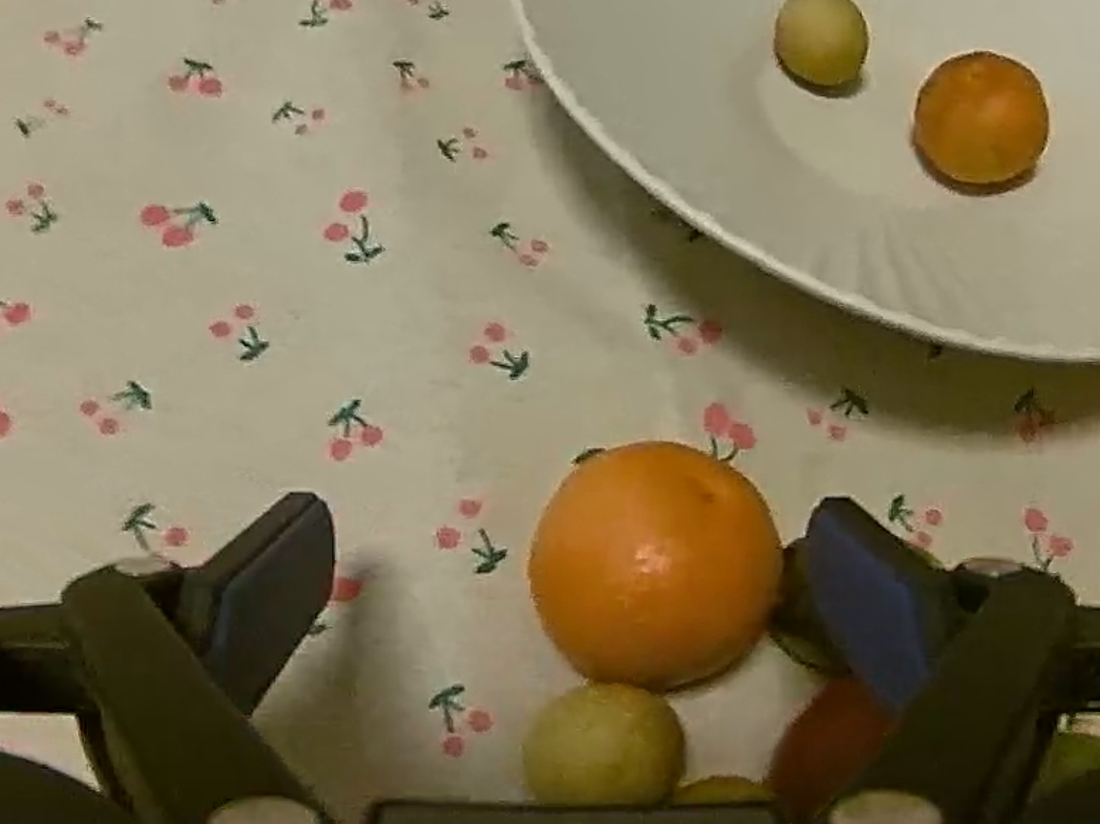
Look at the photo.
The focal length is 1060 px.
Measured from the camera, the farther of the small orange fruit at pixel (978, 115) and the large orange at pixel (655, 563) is the small orange fruit.
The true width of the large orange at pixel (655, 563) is 4.1 cm.
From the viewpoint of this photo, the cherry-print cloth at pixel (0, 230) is 21.2 cm away.
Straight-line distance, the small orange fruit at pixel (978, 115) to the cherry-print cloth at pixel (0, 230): 23.8 cm.
